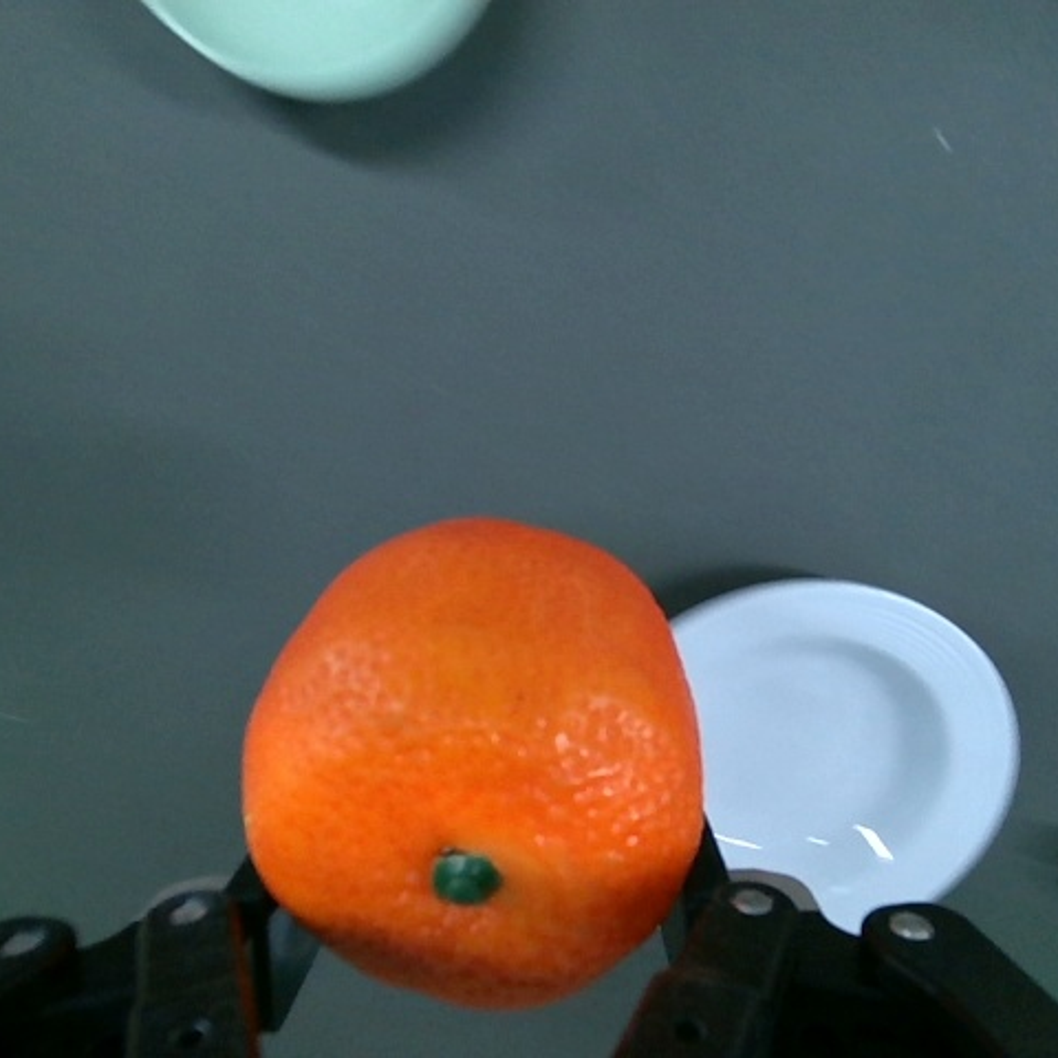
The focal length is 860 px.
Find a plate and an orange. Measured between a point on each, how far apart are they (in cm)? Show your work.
Plate: pixel (860, 737), depth ≈ 44.8 cm
Orange: pixel (472, 770), depth ≈ 10.8 cm
Gap across the image ≈ 18.8 cm
Depth gap = 44.8 - 10.8 = 34.0 cm
Distance = √(gap across the image² + depth gap²) = √(18.8² + 34.0²) = 38.9 cm
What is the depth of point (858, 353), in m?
0.386
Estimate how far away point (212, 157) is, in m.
0.350
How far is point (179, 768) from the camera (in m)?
0.449
